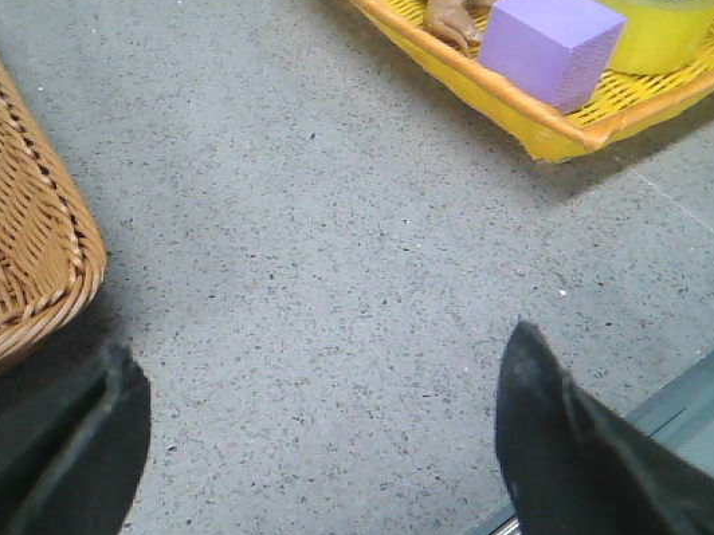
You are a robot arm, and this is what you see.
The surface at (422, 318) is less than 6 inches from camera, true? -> No
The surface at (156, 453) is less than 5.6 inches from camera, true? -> No
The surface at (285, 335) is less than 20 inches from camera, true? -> Yes
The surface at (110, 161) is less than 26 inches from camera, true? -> Yes
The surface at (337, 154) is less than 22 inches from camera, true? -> Yes
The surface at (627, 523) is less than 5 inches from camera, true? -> Yes
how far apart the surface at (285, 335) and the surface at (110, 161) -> 6.6 inches
